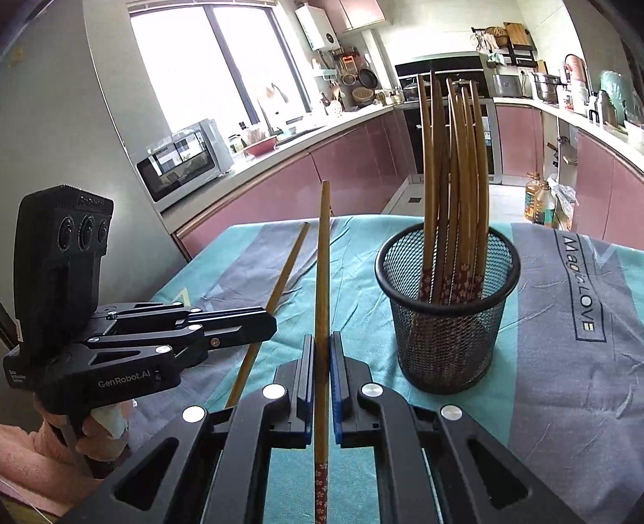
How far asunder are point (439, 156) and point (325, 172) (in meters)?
1.12

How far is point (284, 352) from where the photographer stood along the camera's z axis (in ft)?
0.79

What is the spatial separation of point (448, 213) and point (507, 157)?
87.83 inches

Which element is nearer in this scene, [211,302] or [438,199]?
[438,199]

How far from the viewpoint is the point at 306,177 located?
1090 millimetres

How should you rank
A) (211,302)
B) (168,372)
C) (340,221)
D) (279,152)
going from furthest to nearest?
(279,152) > (340,221) > (211,302) > (168,372)

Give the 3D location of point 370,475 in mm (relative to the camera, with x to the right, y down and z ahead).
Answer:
(32, 138, 123)

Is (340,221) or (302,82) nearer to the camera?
(340,221)

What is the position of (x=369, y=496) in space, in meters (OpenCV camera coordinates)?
(0.031, 0.147, 0.111)

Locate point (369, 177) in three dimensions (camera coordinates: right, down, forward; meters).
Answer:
(0.314, -0.562, 1.623)

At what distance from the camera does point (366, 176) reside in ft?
5.17

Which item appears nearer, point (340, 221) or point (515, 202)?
point (340, 221)

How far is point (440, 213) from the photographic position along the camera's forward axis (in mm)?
159

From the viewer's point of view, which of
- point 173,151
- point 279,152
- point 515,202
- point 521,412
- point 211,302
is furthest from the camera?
point 515,202

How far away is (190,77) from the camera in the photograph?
3.763 ft

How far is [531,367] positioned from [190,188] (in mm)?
1016

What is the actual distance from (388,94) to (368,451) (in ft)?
9.06

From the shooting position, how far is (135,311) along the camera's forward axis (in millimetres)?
141

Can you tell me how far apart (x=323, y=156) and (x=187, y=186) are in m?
0.66

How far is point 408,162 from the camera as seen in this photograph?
2.17 m

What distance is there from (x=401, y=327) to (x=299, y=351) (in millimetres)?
119

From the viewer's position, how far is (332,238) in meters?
0.37

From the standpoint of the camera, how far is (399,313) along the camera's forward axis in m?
0.14
